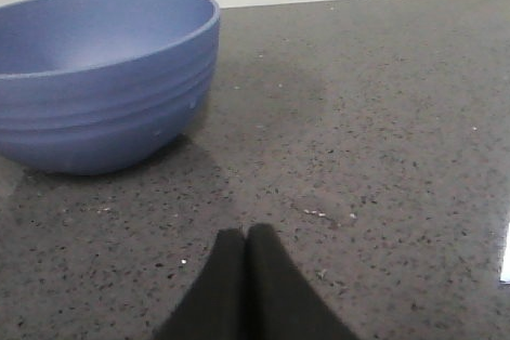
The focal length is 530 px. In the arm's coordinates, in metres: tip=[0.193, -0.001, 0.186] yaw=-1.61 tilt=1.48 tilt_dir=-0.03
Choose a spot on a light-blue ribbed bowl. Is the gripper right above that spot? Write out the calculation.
Light-blue ribbed bowl: at (79, 79)
Spot straight below the gripper: below the image
Offset right in the image: about -0.067 m
Offset up in the image: about 0.110 m
Image right, in the arm's axes = (cos(yaw), sin(yaw)) = (cos(-1.61), sin(-1.61)) = (-0.039, -0.999)
Image up, in the arm's axes = (-sin(yaw), cos(yaw)) = (0.999, -0.039)
Move = offset right * image right + offset up * image up = -0.067 * (-0.039, -0.999) + 0.110 * (0.999, -0.039) = (0.113, 0.063) m
New position = tip + move = (0.193, -0.001) + (0.113, 0.063) = (0.306, 0.062) m
Distance to move = sqrt(0.113^2 + 0.063^2) = 0.129 m
Lined up (within 0.02 m)? 0.129 >= 0.02, so no
